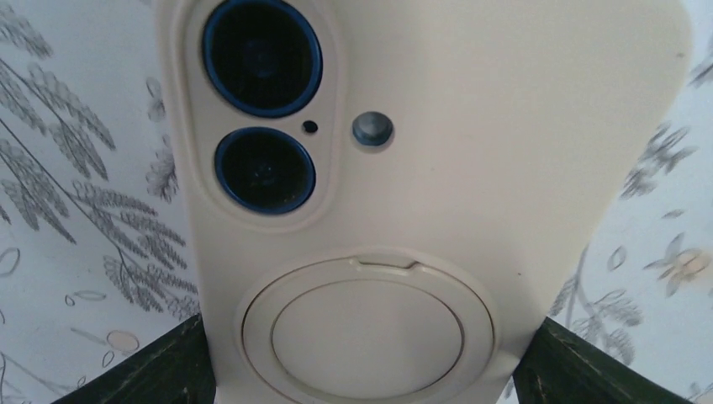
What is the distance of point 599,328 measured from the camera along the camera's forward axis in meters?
0.097

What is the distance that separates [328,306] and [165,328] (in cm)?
5.4

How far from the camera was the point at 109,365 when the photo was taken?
4.34 inches

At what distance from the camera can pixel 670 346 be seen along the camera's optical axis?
0.100 m

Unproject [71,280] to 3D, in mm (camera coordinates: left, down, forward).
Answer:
(72, 20, 91)

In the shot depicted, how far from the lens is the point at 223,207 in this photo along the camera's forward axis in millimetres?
65

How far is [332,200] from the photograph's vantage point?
0.063 metres

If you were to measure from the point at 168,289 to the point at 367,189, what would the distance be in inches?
2.49

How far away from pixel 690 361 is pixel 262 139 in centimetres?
13.2

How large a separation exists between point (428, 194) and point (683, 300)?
80mm

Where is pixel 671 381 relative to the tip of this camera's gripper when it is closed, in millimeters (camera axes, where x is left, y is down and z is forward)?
(-93, 20, 14)

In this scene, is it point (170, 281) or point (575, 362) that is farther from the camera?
point (170, 281)

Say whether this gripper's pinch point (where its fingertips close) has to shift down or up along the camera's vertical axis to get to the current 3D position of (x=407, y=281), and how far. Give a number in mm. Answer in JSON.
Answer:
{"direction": "up", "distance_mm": 18}

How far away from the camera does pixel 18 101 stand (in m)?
0.067

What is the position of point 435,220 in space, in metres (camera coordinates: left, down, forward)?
(-0.014, 0.003, 0.065)

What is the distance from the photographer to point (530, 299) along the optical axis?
0.248 feet

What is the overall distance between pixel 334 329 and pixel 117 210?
0.055 meters

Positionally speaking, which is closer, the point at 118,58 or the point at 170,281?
the point at 118,58

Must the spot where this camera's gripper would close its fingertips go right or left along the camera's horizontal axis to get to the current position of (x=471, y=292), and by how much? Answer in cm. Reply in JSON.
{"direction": "right", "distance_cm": 2.1}

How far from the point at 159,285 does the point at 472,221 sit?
78 mm

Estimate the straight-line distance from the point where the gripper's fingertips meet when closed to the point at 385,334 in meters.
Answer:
0.015

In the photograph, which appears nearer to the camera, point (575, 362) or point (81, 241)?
point (575, 362)

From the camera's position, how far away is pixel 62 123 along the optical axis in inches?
2.71

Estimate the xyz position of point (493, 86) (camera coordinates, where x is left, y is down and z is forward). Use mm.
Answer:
(-20, -17, 53)

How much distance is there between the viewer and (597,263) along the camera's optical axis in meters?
0.085
